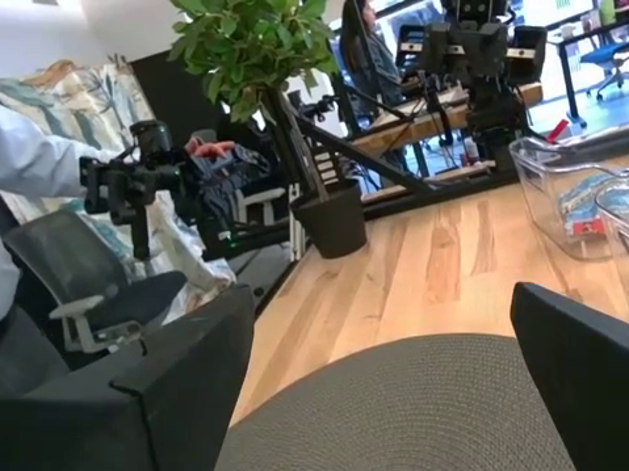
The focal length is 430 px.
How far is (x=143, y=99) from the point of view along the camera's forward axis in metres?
2.963

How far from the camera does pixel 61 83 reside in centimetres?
245.8

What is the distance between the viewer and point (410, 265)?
55.6 cm

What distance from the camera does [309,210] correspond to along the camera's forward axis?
25.14 inches

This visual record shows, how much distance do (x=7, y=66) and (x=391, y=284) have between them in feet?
8.953

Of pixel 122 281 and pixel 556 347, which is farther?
pixel 122 281

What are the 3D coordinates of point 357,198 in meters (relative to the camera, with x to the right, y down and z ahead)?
(0.069, -0.057, 0.659)

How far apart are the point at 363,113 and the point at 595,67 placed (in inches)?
101.30

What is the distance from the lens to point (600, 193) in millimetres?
440

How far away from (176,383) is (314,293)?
0.529m

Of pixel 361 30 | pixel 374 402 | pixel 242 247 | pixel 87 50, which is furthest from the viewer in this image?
pixel 87 50

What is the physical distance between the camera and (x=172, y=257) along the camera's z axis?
2.664 m

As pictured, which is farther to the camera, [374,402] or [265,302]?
[265,302]

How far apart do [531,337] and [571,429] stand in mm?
21

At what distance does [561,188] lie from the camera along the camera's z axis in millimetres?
461

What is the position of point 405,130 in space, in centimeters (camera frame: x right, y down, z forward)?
(35.5, -40.8, 163.1)

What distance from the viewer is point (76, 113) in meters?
2.489

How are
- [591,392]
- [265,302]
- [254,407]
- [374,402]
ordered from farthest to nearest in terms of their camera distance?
[265,302] → [254,407] → [374,402] → [591,392]

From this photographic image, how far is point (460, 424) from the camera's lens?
29.2 cm

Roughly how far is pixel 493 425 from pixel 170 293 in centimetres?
208.7

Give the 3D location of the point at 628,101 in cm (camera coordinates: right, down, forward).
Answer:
(240.4, -102.7, 302.7)

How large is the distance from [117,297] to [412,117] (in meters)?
1.729

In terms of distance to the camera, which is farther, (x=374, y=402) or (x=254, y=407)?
(x=254, y=407)
